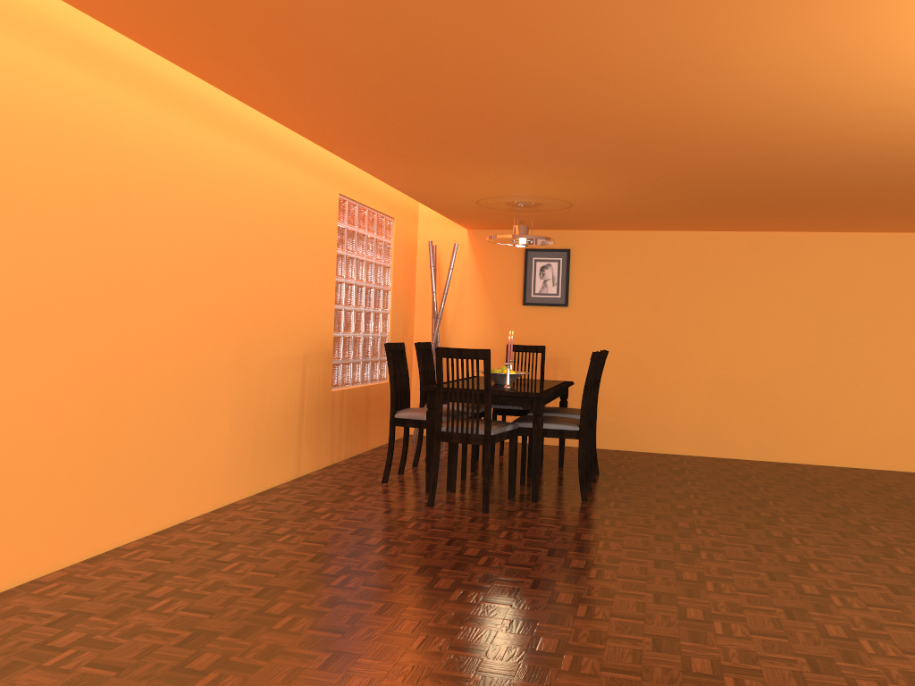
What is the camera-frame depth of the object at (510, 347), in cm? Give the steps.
Edge pixels: (511, 330), (510, 368)
Real span across the line of sight: about 24.0 cm
Apparent span = sqrt((511 - 510)^2 + (368 - 330)^2) = 38 px
Focal length: about 790 px
Depth = focal length * real span / apparent span = 790 * 24.0 / 38 = 498.9 cm
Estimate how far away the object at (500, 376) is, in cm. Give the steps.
Edge pixels: (479, 374), (526, 377)
Real span across the line of sight: about 28.3 cm
Apparent span = sqrt((526 - 479)^2 + (377 - 374)^2) = 47 px
Depth = focal length * real span / apparent span = 790 * 28.3 / 47 = 475.7 cm
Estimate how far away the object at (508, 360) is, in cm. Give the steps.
Edge pixels: (510, 330), (508, 389)
Real span across the line of sight: about 33.2 cm
Apparent span = sqrt((510 - 508)^2 + (389 - 330)^2) = 59 px
Depth = focal length * real span / apparent span = 790 * 33.2 / 59 = 444.5 cm
